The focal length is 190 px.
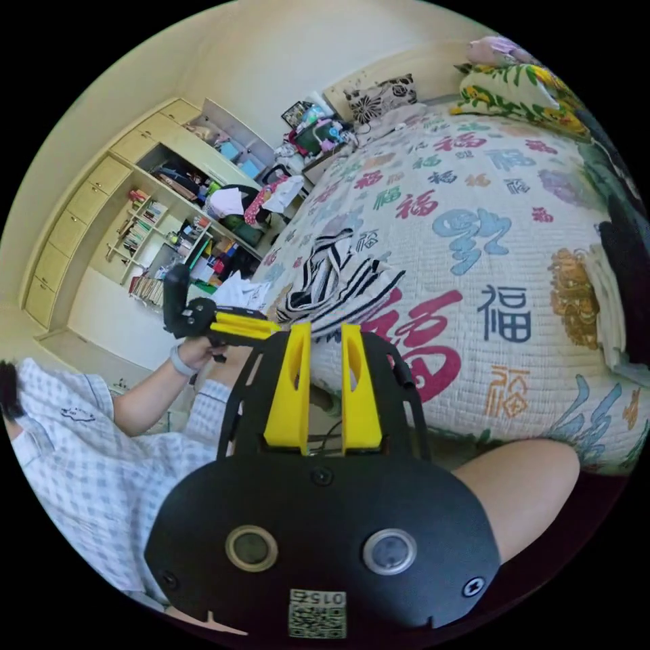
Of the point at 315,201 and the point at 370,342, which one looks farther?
the point at 315,201

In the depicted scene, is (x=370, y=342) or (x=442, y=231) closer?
(x=370, y=342)

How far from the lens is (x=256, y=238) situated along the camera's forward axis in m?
1.97

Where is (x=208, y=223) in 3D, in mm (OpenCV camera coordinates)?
(-1193, -1078, 1546)

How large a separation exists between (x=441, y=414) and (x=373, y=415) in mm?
177

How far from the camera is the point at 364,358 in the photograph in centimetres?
9.0

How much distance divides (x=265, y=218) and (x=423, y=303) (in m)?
1.33

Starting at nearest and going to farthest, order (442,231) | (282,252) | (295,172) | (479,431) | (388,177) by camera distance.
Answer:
(479,431) < (442,231) < (388,177) < (282,252) < (295,172)

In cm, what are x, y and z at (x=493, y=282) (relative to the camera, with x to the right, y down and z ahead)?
(20.7, -5.9, 17.7)

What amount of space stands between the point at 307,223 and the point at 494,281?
63.6 centimetres

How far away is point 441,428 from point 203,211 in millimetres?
2243

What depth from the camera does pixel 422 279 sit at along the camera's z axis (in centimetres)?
25.0

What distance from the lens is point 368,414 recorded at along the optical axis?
6.7 cm

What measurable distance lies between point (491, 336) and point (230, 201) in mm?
1746

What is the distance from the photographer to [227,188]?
120.3 centimetres

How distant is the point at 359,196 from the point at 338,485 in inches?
25.30

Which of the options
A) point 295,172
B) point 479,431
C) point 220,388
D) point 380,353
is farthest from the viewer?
point 295,172

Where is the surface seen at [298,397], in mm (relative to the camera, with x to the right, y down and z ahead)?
(-11, 27, 73)

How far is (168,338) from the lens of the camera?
5.914ft

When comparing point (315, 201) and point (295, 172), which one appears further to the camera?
point (295, 172)

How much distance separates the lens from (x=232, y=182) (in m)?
1.54

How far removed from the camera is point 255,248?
6.457 ft

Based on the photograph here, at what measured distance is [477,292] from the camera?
0.19m
